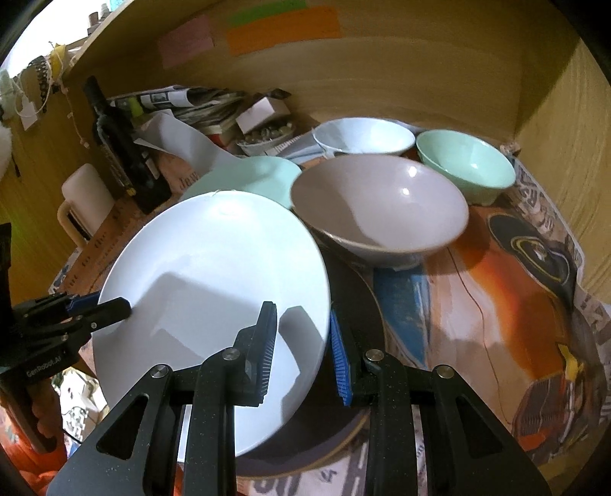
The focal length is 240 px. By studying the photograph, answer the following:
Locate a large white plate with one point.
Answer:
[214, 290]

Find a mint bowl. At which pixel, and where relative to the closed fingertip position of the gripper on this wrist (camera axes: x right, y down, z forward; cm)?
(466,164), offset (24.8, -16.8, 13.6)

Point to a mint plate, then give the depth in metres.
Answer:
(252, 177), 0.339 metres

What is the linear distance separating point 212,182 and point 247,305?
0.262 meters

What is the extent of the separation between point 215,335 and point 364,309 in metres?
0.098

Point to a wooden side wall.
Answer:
(565, 134)

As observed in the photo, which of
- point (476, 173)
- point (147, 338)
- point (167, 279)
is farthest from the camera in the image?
point (476, 173)

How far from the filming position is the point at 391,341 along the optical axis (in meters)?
0.150

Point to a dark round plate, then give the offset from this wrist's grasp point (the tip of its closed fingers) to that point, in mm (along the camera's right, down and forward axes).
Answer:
[321,419], offset (12, 55, -22)

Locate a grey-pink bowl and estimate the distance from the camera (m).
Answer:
(382,206), 0.241 m

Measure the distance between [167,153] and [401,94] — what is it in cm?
40.0

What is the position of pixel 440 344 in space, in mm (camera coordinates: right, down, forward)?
(102, 65, 138)

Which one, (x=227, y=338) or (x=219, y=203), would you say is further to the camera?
(x=219, y=203)

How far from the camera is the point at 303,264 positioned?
0.128 meters

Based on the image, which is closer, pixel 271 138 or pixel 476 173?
pixel 476 173

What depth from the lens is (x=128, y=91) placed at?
1.106 ft

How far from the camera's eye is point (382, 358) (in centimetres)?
7.3

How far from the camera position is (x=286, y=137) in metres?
0.353

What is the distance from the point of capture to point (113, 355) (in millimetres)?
128

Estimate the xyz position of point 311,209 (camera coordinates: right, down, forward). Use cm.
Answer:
(1.2, -3.8, 20.3)

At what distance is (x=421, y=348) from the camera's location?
0.460ft

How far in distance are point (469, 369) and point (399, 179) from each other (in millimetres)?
195

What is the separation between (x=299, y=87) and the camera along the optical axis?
0.341 meters
